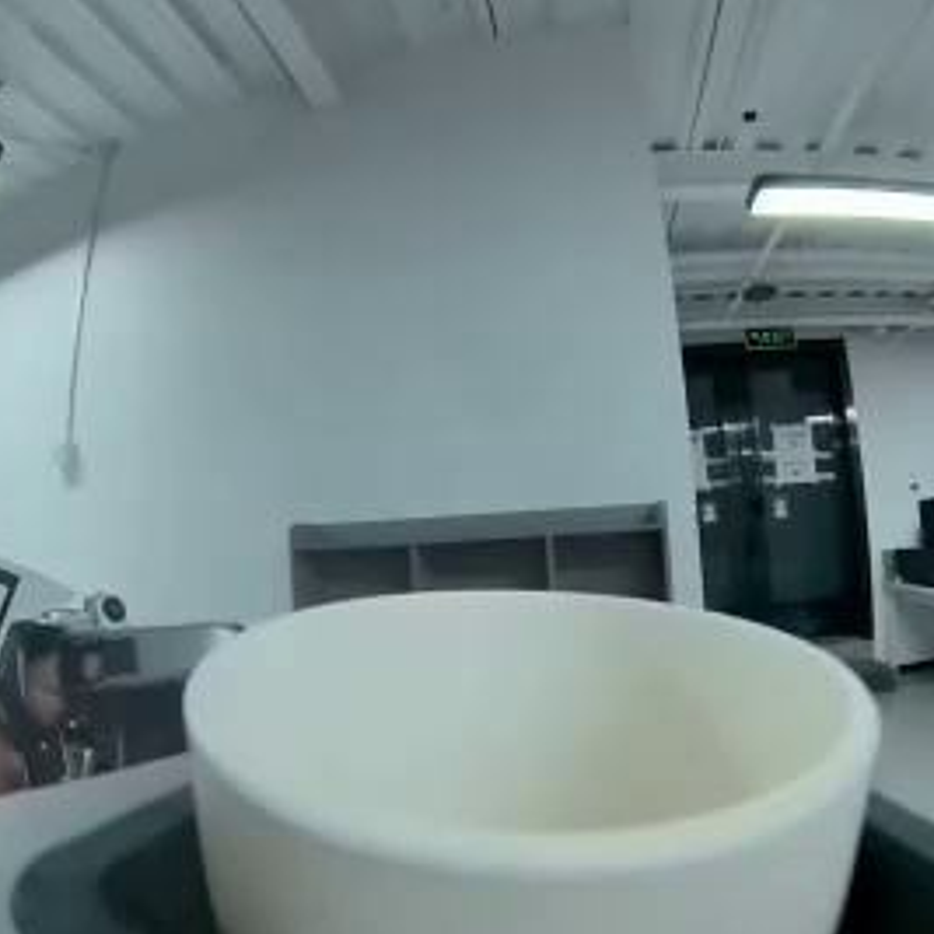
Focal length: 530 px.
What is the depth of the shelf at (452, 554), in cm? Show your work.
Actual size ≈ 90.1 cm
Edges: (288, 558), (666, 550)
Size in the image = √((666 − 288)² + (558 − 550)²) = 378 px
Depth = focal length × actual size / size in the image = 530 × 90.1 / 378 = 126.3 cm
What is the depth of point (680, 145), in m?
2.00
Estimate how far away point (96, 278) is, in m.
1.53
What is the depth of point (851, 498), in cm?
377.3
